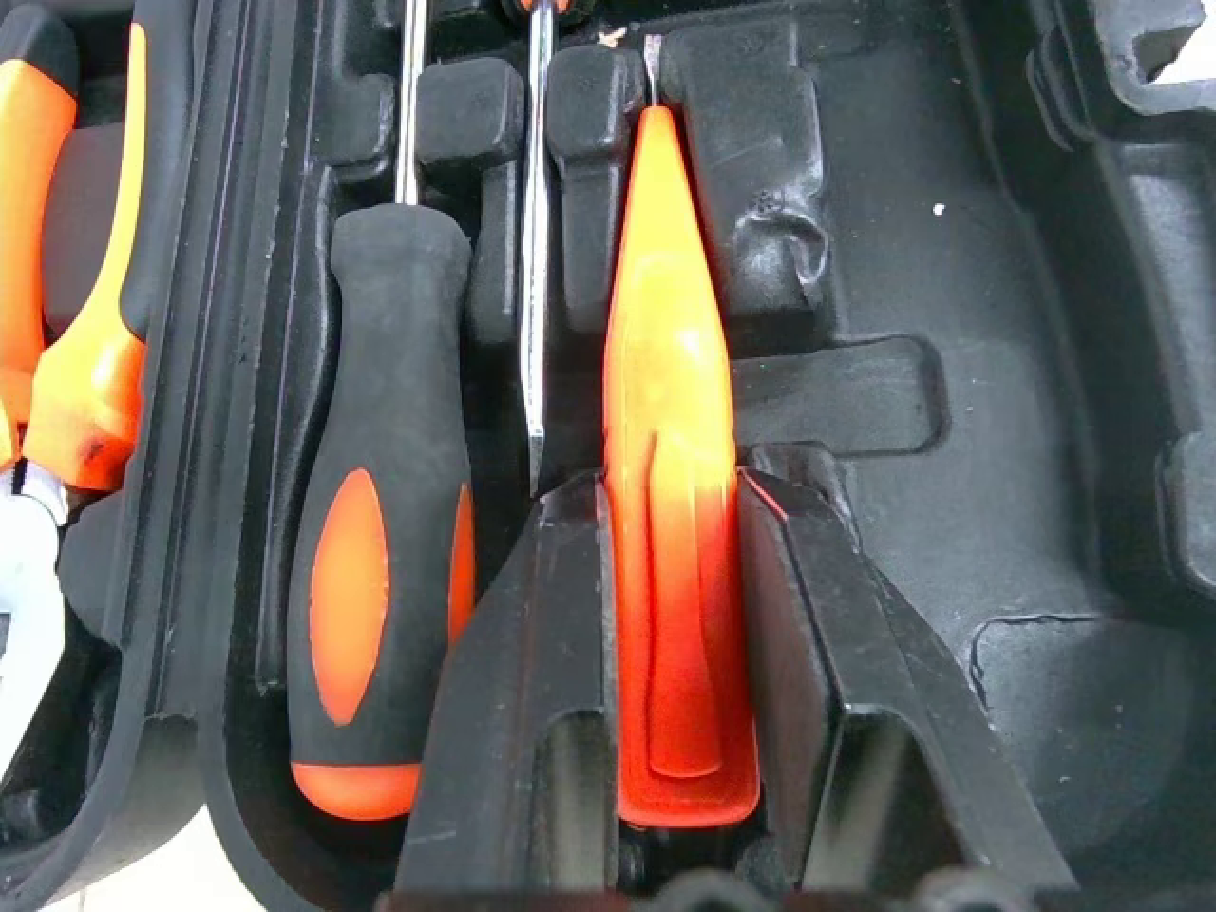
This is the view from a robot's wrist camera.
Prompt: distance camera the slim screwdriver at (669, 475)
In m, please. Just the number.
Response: 0.091

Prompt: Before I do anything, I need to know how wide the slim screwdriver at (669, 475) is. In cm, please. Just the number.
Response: 1.6

